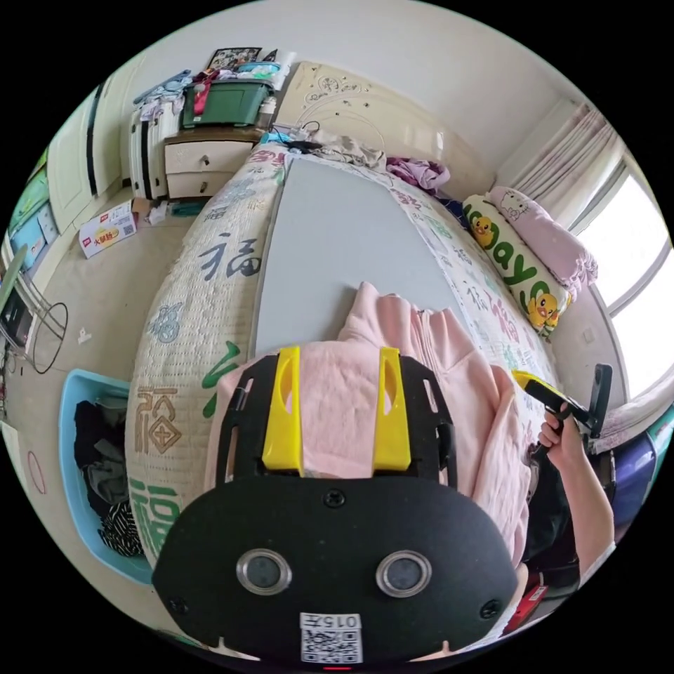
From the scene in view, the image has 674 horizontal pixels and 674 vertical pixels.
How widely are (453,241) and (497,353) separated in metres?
0.602

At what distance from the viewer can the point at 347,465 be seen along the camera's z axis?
19.7 centimetres

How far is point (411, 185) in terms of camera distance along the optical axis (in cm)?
103.2

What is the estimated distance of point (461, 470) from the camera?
24.5 cm

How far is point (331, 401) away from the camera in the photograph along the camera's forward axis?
0.224 metres

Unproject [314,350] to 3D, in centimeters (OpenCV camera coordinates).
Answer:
(-3.1, 0.8, 23.8)

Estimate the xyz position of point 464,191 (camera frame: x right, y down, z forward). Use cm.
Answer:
(115.3, -141.3, 127.5)

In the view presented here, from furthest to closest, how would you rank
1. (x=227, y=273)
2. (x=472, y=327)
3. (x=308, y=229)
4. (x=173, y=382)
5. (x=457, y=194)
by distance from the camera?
(x=457, y=194)
(x=472, y=327)
(x=308, y=229)
(x=227, y=273)
(x=173, y=382)

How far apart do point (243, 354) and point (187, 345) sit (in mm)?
79

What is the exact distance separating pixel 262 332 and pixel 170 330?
0.139 metres

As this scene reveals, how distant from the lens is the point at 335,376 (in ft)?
0.786

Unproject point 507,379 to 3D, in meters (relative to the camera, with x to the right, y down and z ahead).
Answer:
(0.347, 0.073, 0.318)

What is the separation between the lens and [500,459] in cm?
28.5

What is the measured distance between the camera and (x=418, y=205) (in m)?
0.833

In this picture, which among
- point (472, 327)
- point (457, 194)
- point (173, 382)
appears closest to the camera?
point (173, 382)

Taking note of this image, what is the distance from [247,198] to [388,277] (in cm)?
39.1

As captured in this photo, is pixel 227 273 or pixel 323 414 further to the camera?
pixel 227 273

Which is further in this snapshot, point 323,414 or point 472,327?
point 472,327

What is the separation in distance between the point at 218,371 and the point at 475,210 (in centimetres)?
161.6

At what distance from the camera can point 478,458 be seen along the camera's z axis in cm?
26.1

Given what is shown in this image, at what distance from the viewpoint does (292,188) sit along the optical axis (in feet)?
1.399

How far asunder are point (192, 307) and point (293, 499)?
0.288 meters
